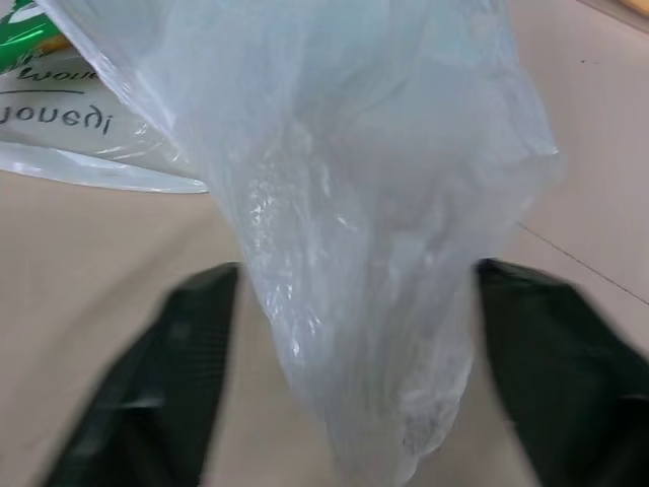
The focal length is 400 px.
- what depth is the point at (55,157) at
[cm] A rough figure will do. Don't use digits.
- Fourteen centimetres.
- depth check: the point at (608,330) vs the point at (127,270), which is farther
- The point at (127,270).
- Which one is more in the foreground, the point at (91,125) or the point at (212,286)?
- The point at (212,286).
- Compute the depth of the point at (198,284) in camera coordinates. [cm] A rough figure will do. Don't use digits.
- Eight centimetres.
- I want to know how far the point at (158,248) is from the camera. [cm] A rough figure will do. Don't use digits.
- Twelve centimetres.
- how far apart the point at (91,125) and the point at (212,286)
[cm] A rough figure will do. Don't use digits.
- Ten centimetres.
